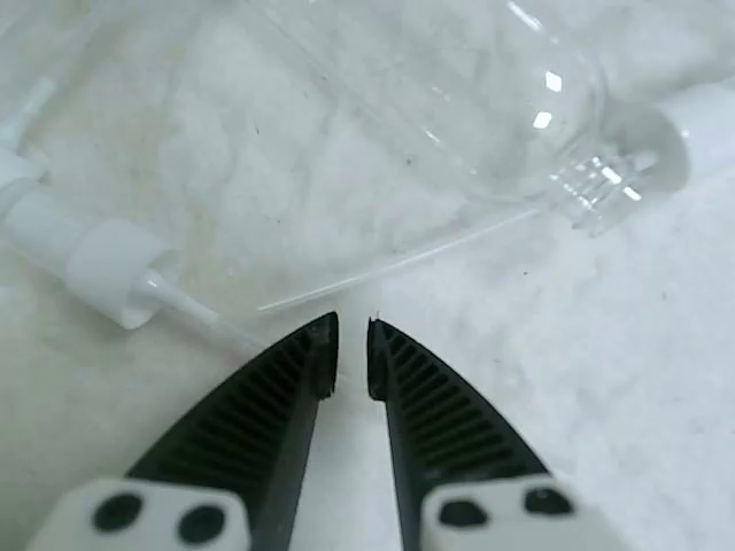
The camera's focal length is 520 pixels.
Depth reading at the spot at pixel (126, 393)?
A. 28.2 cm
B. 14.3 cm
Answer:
B.
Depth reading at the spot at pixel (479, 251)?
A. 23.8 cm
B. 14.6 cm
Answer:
B.
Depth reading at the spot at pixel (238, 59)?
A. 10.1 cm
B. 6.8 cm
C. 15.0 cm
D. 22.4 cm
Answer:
C.
